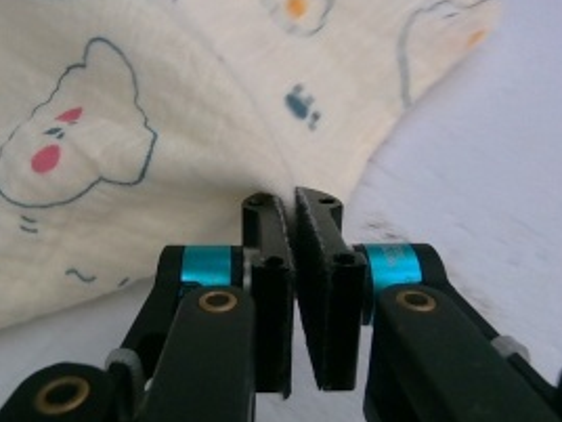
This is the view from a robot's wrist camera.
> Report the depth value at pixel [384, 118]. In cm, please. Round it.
About 18 centimeters.
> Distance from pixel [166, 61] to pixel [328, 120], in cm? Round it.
They're about 7 centimeters apart.
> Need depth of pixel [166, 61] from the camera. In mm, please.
Maybe 135 millimeters.
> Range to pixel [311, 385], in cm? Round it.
Roughly 13 centimeters from the viewpoint.
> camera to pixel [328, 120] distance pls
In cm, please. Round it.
It's about 18 centimeters away.
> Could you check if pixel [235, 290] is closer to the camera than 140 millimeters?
Yes
